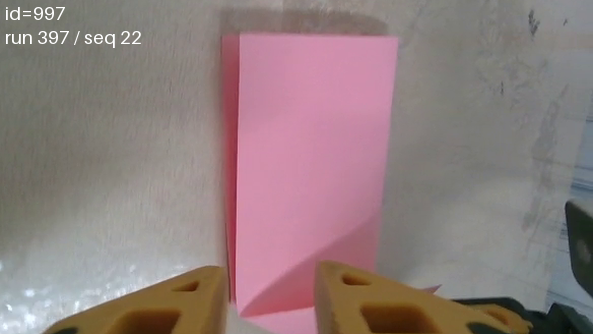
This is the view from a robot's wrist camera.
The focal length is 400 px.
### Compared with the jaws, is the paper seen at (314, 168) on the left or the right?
right

